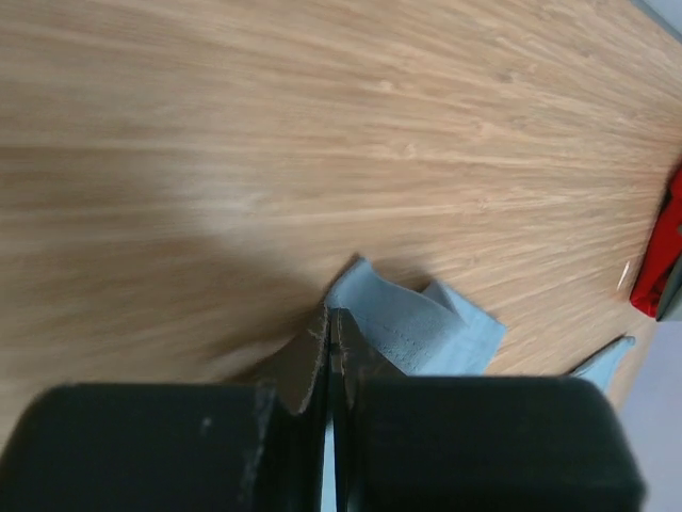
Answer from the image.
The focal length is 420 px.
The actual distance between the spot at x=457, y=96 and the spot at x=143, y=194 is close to 12 cm.
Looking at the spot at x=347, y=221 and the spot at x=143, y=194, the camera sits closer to the spot at x=143, y=194.
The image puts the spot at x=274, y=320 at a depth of 14 cm.
